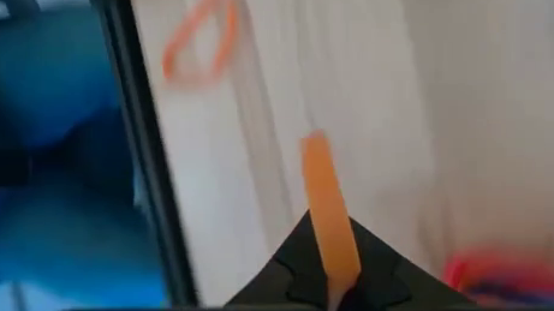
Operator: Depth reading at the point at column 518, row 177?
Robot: Approx. 20.1 centimeters
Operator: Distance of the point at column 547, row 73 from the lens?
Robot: Approx. 19.1 centimeters
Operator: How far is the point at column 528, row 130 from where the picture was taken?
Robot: Approx. 19.7 centimeters
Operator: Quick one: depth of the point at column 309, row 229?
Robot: Approx. 8.8 centimeters
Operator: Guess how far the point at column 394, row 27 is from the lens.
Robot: Approx. 22.0 centimeters
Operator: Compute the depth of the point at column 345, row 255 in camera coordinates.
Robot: Approx. 7.6 centimeters
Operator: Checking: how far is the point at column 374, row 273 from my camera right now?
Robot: Approx. 6.9 centimeters
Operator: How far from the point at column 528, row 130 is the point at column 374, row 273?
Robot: Approx. 17.4 centimeters
